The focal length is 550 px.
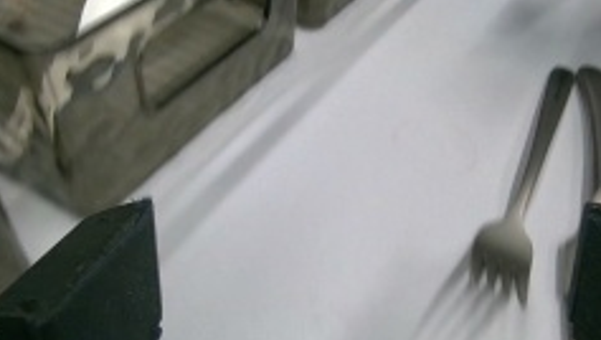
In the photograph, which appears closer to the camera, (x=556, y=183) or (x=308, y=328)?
(x=308, y=328)

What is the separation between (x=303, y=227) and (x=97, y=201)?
0.079 metres

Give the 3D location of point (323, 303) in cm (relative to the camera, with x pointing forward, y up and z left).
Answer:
(19.7, -4.8, -0.8)

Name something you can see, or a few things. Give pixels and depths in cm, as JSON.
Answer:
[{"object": "fork", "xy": [526, 181], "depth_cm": 24.3}]

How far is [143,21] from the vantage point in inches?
7.24

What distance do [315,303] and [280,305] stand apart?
0.013 m

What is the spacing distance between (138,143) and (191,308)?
0.066 meters

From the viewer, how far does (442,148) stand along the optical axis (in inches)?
10.15

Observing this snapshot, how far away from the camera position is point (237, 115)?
0.263 metres

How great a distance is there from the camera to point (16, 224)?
0.210 meters

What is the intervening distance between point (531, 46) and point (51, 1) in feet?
0.907

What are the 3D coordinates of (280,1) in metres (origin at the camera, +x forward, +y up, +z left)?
(0.262, 0.078, 0.009)

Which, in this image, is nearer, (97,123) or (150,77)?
(97,123)

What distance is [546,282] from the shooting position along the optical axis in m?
0.209

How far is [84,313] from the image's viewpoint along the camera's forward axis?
73 mm

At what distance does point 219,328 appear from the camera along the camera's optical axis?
0.615 feet

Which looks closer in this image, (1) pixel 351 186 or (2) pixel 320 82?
(1) pixel 351 186

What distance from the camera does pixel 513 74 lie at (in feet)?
0.997
